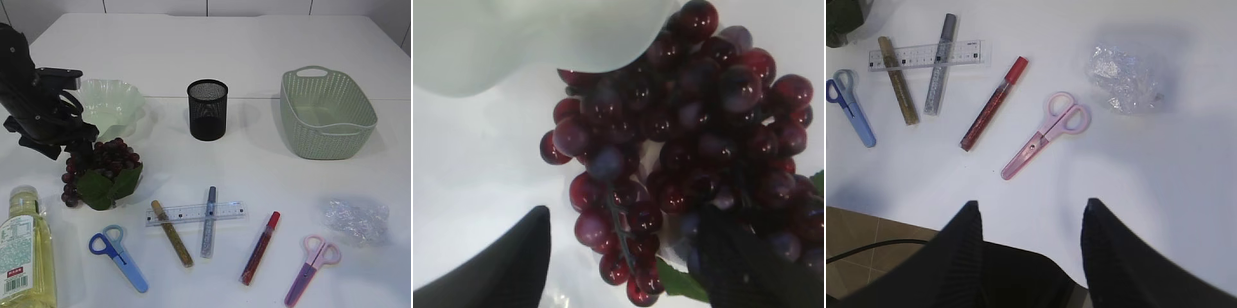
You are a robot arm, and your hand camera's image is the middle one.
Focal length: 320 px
Relative to the gripper, the grapes at (669, 128) is on the right.
Pointing the TCP at the grapes at (669, 128) means moving it in the image up.
To be level with the grapes at (669, 128), the gripper must still advance 3.5 cm.
